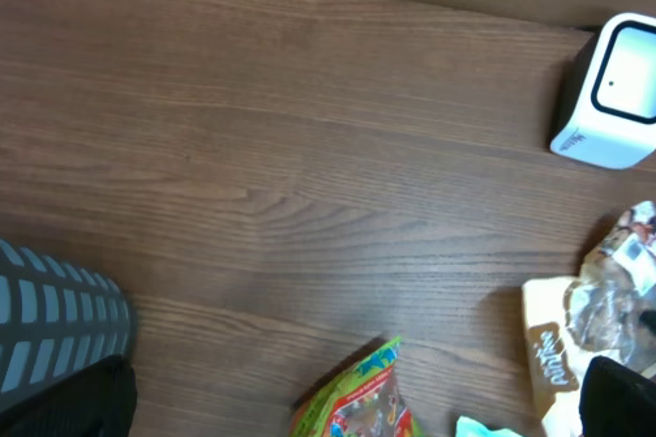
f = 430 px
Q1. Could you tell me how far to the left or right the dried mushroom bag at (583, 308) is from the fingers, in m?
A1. right 0.21 meters

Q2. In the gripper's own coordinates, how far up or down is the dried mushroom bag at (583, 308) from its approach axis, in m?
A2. down 0.16 meters

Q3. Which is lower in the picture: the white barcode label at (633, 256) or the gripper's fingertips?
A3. the gripper's fingertips

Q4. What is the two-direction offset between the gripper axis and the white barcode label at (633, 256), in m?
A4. right 0.27 meters, down 0.13 meters

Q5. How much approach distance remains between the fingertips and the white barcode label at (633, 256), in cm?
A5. about 28 centimeters

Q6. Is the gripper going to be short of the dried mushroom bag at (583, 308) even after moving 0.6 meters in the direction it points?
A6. no

